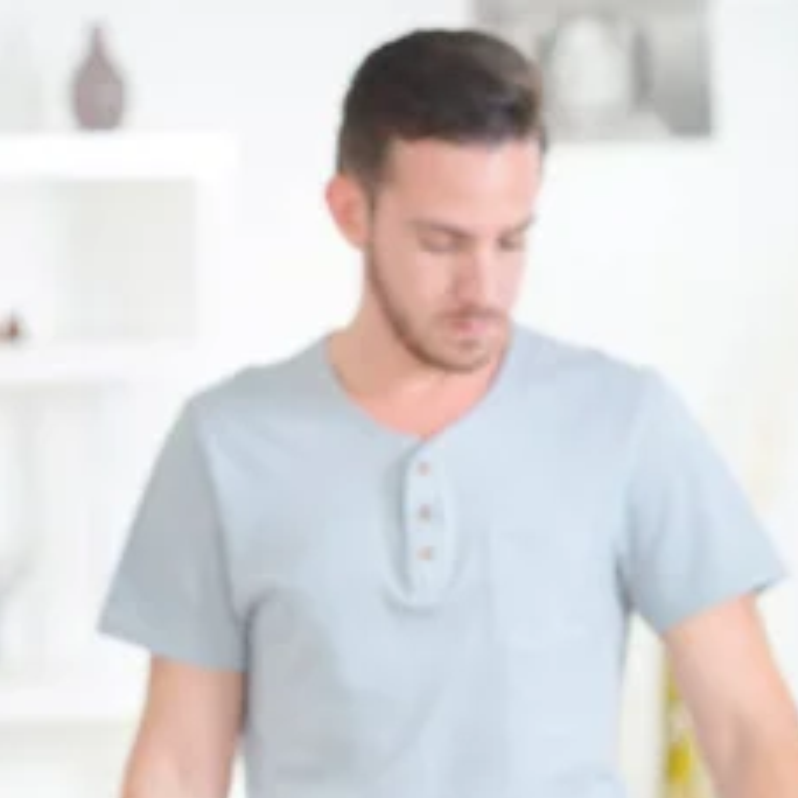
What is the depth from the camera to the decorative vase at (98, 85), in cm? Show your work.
Edge pixels: (96, 22), (96, 133)
Real size across the view ≈ 16.3 cm
Size in pixels = 133 - 22 = 111 px
Focal length ≈ 5770 px
Depth = focal length · real size / size in pixels = 5770 · 16.3 / 111 = 847.3 cm
